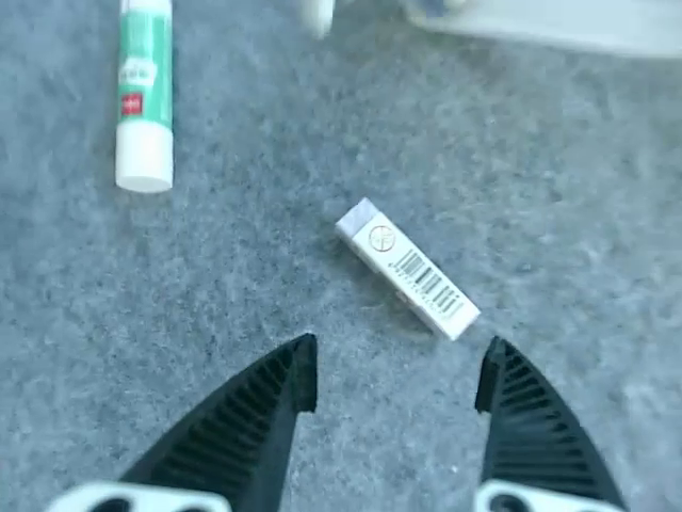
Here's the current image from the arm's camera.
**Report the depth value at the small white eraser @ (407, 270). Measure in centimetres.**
Around 17.2 cm.

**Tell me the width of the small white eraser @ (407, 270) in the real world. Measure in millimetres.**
Around 16 mm.

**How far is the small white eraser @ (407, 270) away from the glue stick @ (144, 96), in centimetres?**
Around 11.5 cm.

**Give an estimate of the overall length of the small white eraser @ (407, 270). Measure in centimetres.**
Around 6.0 cm.

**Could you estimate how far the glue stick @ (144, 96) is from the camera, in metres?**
Around 0.177 m.

